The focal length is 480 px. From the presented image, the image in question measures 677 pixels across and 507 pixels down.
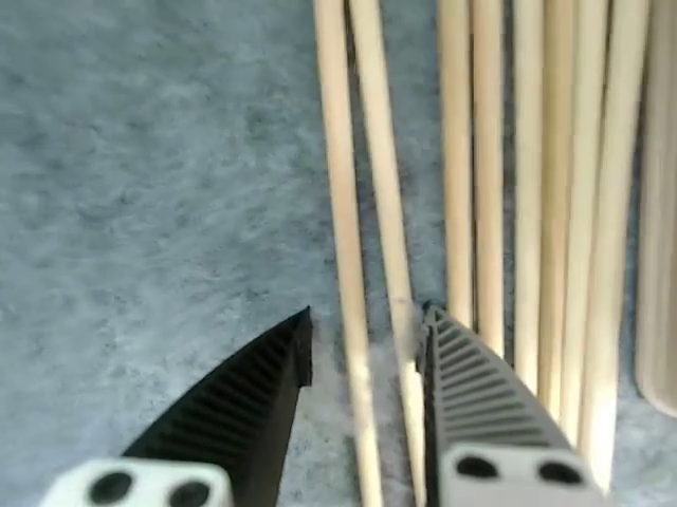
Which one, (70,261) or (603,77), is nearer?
(603,77)

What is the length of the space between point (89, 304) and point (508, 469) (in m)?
0.103

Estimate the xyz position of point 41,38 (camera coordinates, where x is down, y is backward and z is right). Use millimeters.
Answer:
(-44, -98, -61)

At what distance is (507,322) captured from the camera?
4.88 inches

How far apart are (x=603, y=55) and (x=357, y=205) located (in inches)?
2.24

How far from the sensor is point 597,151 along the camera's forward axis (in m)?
0.101

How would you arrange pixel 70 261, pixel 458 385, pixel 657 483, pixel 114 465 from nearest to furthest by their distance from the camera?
pixel 114 465, pixel 458 385, pixel 70 261, pixel 657 483

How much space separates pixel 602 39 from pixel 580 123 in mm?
16

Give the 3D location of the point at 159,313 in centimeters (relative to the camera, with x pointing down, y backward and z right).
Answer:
(1.5, -12.2, -4.6)

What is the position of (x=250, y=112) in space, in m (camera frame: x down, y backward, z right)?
(-0.030, -0.102, -0.019)

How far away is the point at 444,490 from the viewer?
0.073 m

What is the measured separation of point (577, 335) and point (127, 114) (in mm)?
115

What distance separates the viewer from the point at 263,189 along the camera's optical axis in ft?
0.357

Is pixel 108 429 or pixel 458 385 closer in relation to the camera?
pixel 458 385

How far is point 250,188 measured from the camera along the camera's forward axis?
0.356 feet

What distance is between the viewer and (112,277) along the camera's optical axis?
0.388 ft

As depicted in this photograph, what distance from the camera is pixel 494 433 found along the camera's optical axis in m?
0.085

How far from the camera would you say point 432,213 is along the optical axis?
0.111 m

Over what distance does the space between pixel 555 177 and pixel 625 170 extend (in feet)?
0.044

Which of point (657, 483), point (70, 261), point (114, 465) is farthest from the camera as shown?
point (657, 483)

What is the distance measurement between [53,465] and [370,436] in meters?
0.095

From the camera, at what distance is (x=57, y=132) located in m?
0.105
